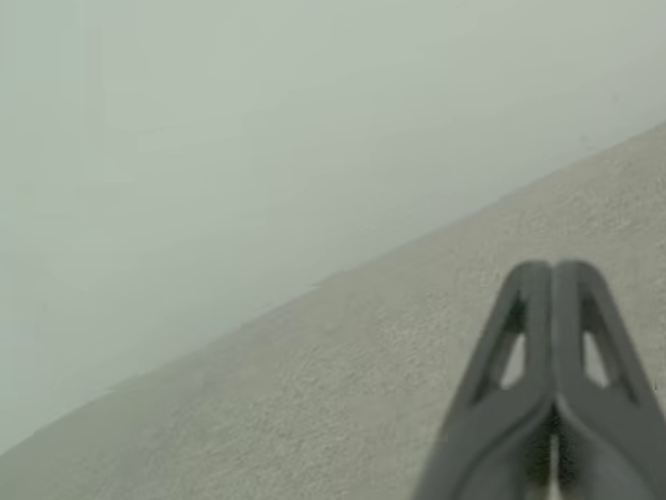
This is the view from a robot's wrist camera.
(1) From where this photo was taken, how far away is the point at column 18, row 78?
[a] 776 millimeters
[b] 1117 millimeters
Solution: a
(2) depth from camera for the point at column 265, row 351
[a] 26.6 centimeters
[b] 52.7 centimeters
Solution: b
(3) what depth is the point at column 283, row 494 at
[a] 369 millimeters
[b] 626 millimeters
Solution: a
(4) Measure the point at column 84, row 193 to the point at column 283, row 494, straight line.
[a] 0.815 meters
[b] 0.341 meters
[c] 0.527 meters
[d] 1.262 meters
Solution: c
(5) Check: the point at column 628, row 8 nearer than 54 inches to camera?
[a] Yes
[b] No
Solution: a
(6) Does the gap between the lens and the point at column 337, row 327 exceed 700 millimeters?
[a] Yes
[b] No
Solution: b
